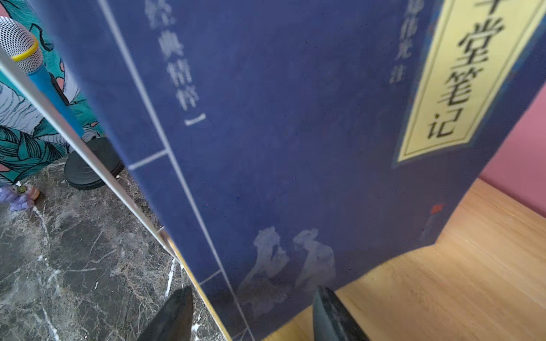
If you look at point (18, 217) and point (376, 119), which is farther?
point (18, 217)

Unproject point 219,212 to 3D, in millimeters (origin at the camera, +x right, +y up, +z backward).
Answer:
(-17, -12, -74)

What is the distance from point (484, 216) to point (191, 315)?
192mm

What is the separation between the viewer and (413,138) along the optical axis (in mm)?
94

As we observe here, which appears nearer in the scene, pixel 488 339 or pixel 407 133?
pixel 407 133

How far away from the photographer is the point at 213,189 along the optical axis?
6.9cm

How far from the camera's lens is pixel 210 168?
0.065 metres

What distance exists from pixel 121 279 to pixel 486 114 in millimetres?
424

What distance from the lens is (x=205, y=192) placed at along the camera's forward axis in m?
0.068

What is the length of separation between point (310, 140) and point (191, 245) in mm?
49

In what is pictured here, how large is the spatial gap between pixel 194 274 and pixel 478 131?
4.67 inches

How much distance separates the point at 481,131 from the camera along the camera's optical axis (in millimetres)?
101

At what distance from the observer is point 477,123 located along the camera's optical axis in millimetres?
98

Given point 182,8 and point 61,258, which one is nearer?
point 182,8

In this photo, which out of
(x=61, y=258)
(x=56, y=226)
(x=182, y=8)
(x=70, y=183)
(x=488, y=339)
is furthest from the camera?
(x=70, y=183)

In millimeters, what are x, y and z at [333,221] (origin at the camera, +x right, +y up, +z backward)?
(25, -20, -104)

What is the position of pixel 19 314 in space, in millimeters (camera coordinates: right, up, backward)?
(-358, -189, -309)

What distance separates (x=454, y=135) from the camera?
99 mm

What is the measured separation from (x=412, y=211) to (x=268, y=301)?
3.21 inches

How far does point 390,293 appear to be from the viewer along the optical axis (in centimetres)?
14.7

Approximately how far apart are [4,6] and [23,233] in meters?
0.344

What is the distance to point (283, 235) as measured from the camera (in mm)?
95

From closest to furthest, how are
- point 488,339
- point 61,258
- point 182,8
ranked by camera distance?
point 182,8 < point 488,339 < point 61,258
